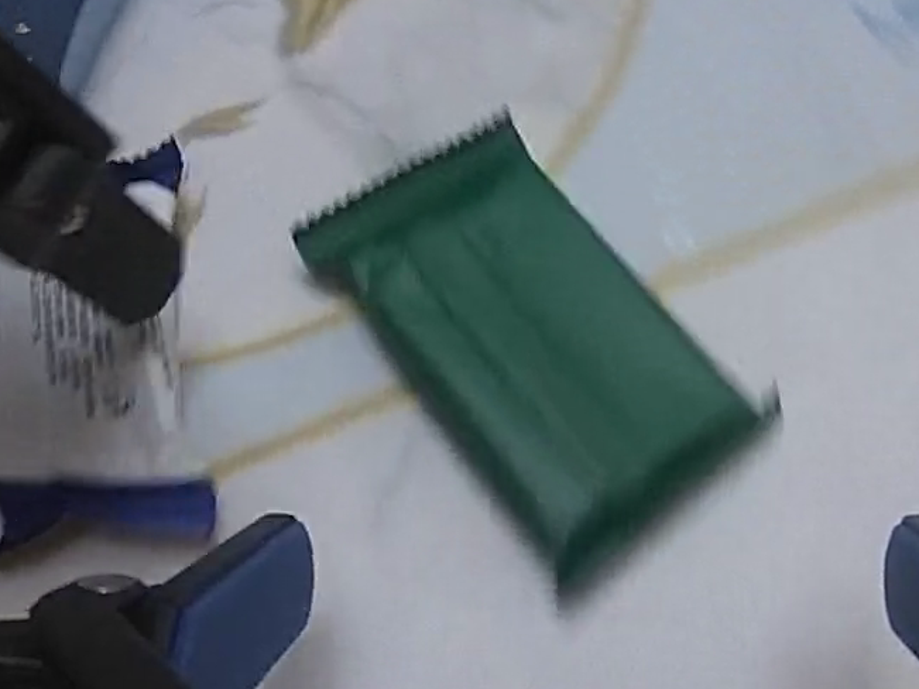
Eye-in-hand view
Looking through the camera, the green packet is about 19 cm away.
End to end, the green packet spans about 9 cm.
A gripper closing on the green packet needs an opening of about 5 cm.
